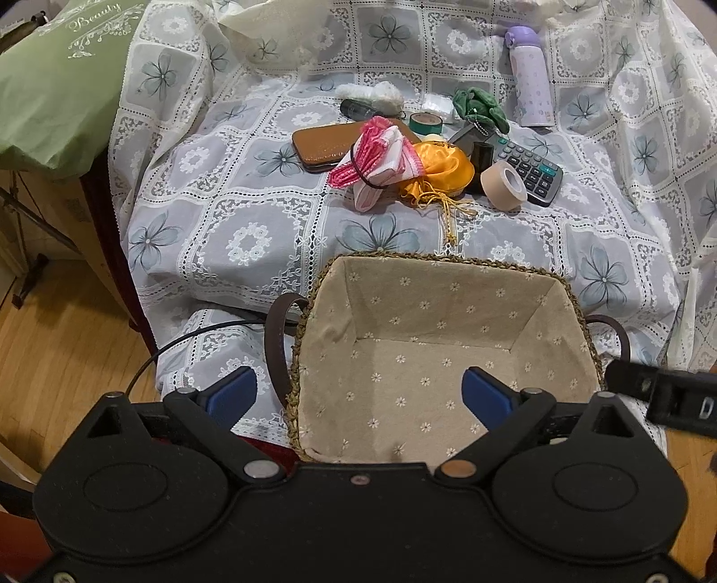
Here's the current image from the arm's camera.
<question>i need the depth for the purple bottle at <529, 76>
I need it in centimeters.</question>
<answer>Looks like 40.7 centimeters.</answer>
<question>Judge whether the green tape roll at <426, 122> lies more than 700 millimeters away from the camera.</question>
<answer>no</answer>
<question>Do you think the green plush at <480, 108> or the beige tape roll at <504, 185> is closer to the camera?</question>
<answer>The beige tape roll sits closer.</answer>
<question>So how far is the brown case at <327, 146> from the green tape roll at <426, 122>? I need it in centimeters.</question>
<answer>Just about 15.5 centimeters.</answer>
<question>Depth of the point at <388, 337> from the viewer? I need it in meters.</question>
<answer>About 0.320 meters from the camera.</answer>
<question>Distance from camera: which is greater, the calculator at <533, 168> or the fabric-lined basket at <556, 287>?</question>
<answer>It's the calculator.</answer>
